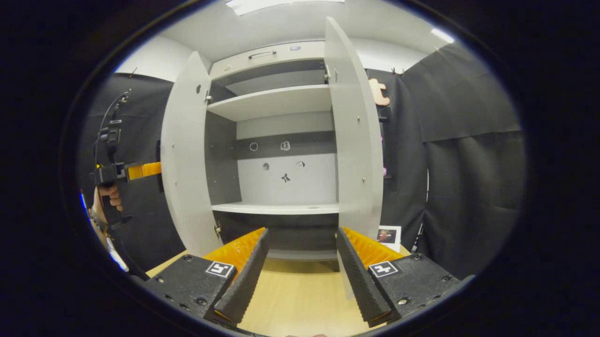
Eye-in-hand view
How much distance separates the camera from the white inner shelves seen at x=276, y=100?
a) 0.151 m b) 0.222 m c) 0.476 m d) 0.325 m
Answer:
c
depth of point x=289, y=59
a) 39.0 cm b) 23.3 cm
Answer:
a
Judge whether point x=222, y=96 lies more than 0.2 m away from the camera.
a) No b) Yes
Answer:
b
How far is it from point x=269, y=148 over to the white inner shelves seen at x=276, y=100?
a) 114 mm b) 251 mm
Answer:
b
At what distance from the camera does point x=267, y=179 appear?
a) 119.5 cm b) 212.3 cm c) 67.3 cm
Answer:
c
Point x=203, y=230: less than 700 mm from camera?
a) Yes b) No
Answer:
a
